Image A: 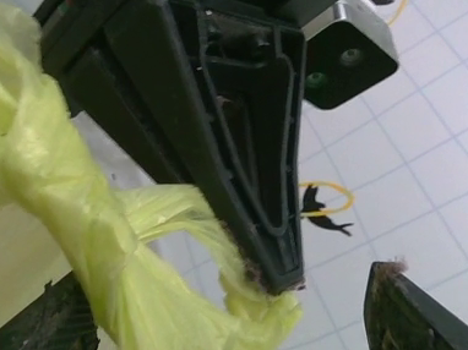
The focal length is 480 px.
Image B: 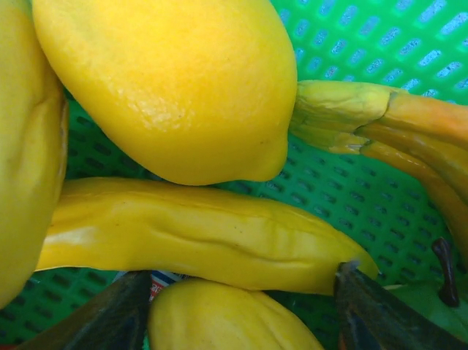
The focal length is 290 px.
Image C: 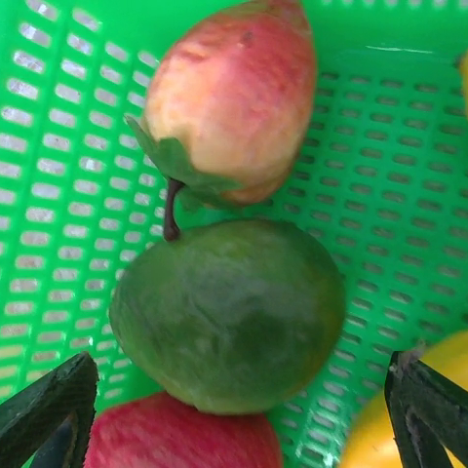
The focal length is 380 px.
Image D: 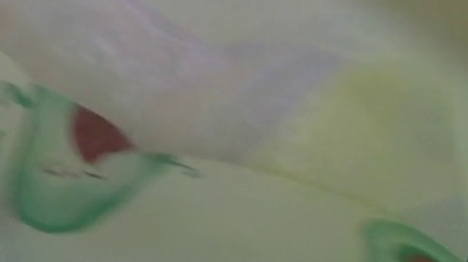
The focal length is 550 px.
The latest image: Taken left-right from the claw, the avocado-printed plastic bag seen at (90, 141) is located 4.1 centimetres left.
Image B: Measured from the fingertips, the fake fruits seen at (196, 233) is 2.5 centimetres away.
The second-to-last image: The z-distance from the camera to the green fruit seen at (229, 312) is 10.2 centimetres.
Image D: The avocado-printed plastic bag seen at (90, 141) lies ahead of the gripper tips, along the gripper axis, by 10.0 centimetres.
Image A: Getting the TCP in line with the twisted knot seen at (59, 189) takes 3.1 centimetres left and 2.5 centimetres up.
